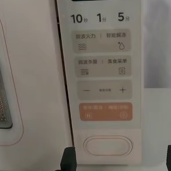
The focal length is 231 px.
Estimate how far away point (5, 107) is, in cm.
26.7
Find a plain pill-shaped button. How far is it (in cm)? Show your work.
Pixel: (108, 145)
Edge pixels: (84, 145), (132, 145)
Span in the image = 132 - 84 = 48 px
Real span ~ 5.7 cm
Distance from the camera = focal length * real span / span in the image = 231 * 5.7 / 48 = 27.4 cm
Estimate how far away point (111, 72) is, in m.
0.239
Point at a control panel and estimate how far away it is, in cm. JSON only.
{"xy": [99, 52], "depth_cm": 23.1}
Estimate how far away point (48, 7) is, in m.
0.218
